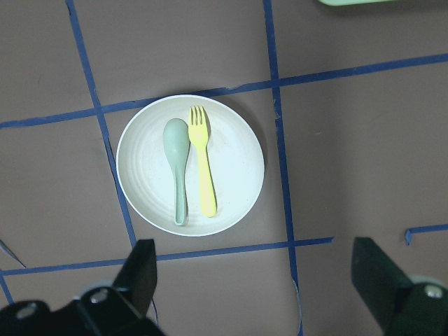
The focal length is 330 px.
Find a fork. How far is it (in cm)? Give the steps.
Location: (204, 169)
Opposite edges: (196, 105), (207, 216)
Span in pixels = √((207 - 196)² + (216 - 105)²) = 112 px
Actual span ≈ 15.7 cm
Depth = focal length · actual span / span in pixels = 330 · 15.7 / 112 = 46.3 cm
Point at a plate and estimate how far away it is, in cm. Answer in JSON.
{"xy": [150, 190], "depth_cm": 47.3}
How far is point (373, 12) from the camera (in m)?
0.392
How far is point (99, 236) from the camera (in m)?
0.507
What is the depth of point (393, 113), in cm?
42.8
